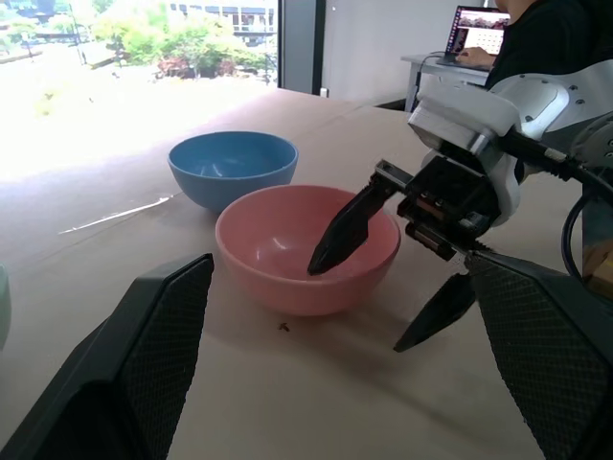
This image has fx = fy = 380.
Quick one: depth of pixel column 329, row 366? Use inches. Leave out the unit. 8.8
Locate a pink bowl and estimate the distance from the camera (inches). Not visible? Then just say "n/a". column 286, row 259, 12.0 in
